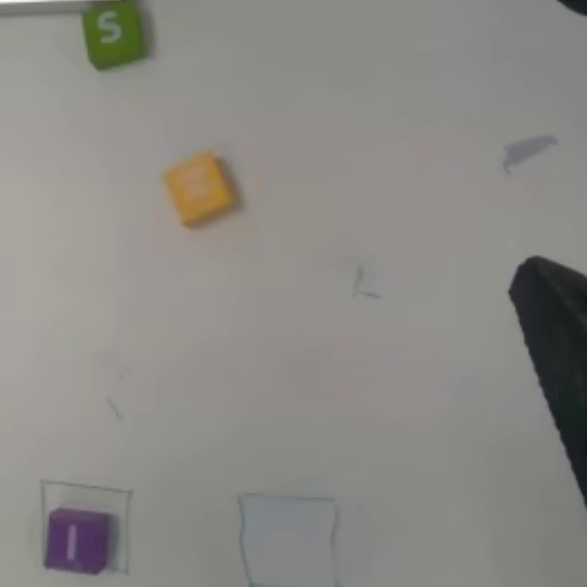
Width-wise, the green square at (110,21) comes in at 3.1 cm.
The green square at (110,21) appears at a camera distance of 39.7 cm.
